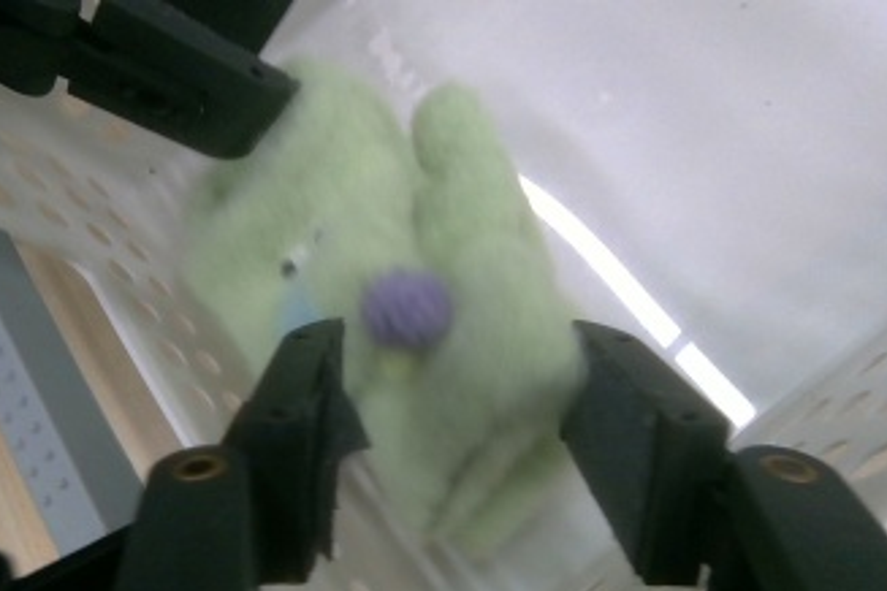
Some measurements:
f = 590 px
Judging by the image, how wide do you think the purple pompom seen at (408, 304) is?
The purple pompom seen at (408, 304): about 1.5 cm.
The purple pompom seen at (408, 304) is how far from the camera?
9.4 cm, roughly.
